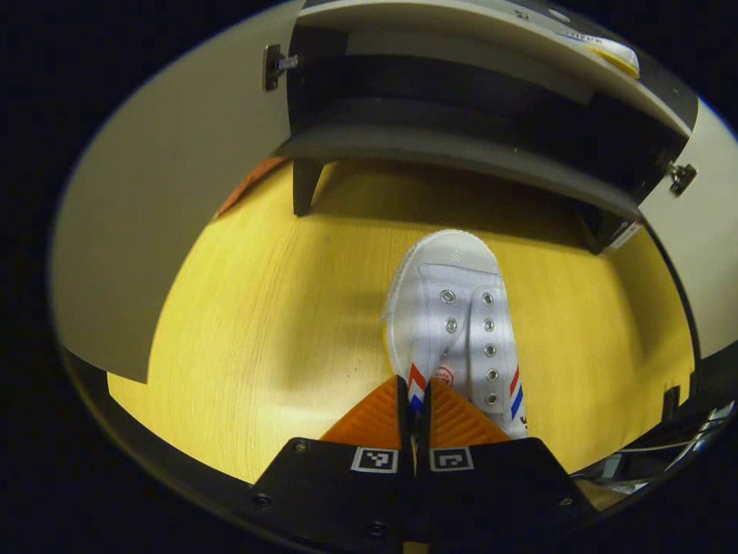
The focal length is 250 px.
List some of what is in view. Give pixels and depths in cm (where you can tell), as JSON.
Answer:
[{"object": "white canvas shoe", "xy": [451, 308], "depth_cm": 14.7}, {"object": "shoe cabinet", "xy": [459, 154], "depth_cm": 16.8}, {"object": "open doors", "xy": [151, 230]}, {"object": "yellow wood floor", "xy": [267, 322], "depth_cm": 22.8}]

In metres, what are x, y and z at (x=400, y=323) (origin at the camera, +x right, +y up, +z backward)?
(0.018, -0.032, -0.145)

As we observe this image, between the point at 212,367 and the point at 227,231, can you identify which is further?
the point at 227,231

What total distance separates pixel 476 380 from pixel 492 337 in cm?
3.4

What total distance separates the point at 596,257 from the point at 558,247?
85 millimetres

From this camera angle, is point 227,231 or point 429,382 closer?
point 429,382

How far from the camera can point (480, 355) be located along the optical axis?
13.5 cm

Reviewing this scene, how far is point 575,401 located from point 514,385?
0.452 ft

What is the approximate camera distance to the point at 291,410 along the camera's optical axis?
183 millimetres

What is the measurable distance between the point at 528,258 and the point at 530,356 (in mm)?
138

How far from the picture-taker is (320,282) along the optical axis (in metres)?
0.248

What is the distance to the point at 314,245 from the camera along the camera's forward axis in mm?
273

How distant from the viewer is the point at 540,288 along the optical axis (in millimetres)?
232

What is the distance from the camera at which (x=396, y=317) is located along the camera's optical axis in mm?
149

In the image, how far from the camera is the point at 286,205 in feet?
1.011

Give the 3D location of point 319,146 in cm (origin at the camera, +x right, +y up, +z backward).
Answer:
(-4.6, 12.1, -17.5)

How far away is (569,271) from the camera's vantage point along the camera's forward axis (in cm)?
24.1

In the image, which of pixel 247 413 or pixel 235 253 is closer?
pixel 247 413
